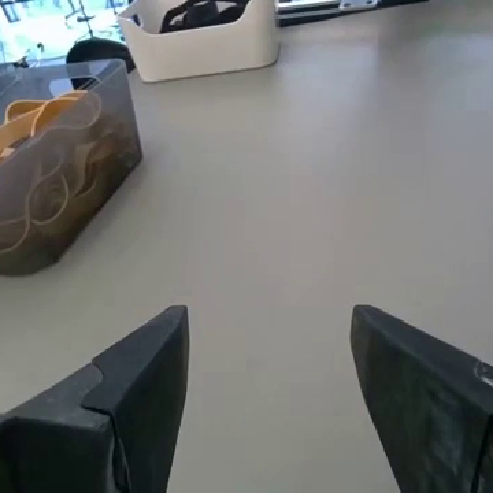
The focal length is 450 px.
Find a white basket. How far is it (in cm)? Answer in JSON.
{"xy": [232, 47], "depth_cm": 52.4}
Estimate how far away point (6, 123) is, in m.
0.36
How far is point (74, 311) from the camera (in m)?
0.27
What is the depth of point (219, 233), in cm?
30.0
